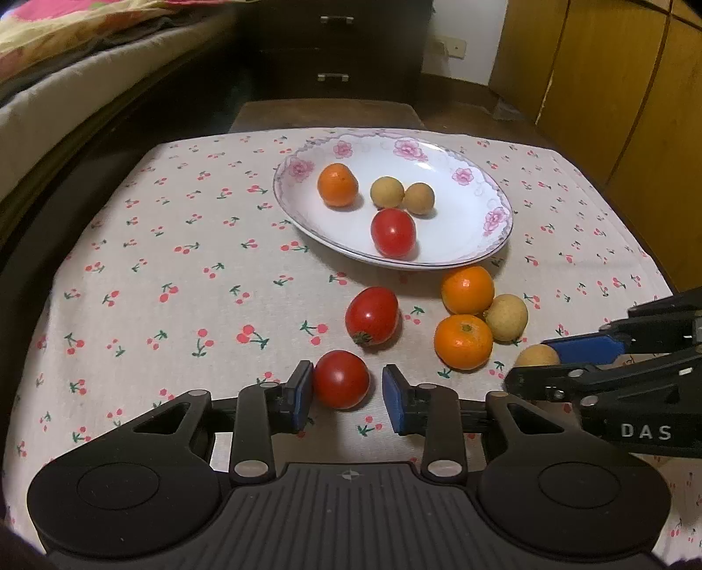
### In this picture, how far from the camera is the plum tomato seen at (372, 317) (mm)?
174 mm

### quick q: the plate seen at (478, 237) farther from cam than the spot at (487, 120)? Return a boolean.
False

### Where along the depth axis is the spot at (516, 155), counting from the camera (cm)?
36.5 cm

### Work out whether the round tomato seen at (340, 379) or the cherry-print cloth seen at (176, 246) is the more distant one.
The cherry-print cloth

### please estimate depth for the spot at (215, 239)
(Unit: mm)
231 mm

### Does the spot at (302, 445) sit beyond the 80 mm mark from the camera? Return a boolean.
True

